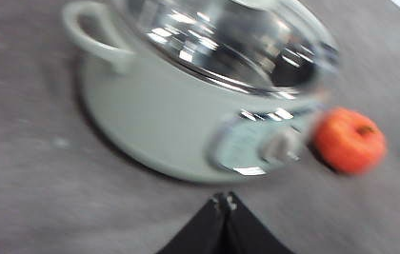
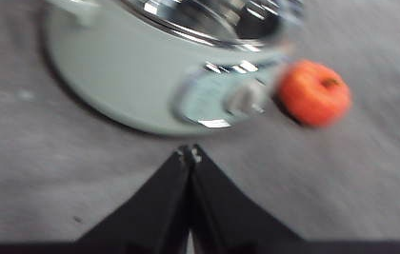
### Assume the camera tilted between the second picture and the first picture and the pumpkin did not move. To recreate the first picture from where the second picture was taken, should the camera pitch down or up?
up

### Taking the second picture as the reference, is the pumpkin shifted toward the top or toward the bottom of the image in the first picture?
toward the bottom

